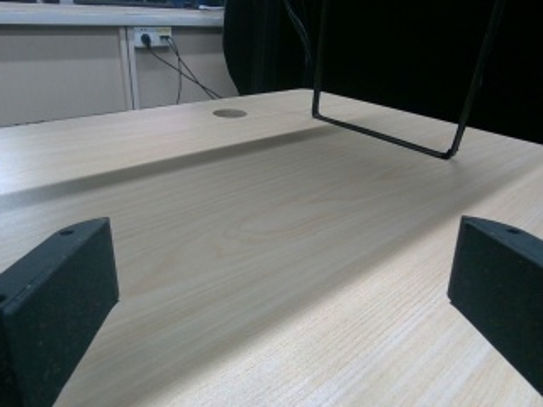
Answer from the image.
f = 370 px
What depth does the camera see the shelf seen at (403,141) at in cm? Just the number.
=> 42.0
What depth does the camera see the surface at (321,46) at in cm? Just the number.
=> 46.1
What depth does the camera see the surface at (530,295) at in cm? Just the number.
=> 7.4
What depth does the camera see the surface at (214,133) at in cm? Just the number.
=> 41.6
